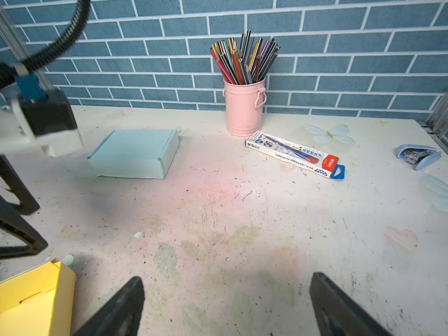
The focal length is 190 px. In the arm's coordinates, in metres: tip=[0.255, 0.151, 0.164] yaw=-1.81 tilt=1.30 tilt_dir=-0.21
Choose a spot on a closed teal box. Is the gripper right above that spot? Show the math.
Closed teal box: at (135, 154)
Where the gripper would land: below the picture
Gap right in the picture ≈ -0.184 m
Gap up in the picture ≈ 0.271 m
Picture right, in the arm's axes = (cos(yaw), sin(yaw)) = (cos(-1.81), sin(-1.81)) = (-0.237, -0.972)
Picture up, in the arm's axes = (-sin(yaw), cos(yaw)) = (0.972, -0.237)
Move = gap right × picture right + gap up × picture up = -0.184 × (-0.237, -0.972) + 0.271 × (0.972, -0.237) = (0.307, 0.115) m
New position = tip + move = (0.255, 0.151) + (0.307, 0.115) = (0.562, 0.266) m
Length of the move = √(0.307² + 0.115²) = 0.328 m
Lined up (within 0.02 m)? 0.328 ≥ 0.02, so no
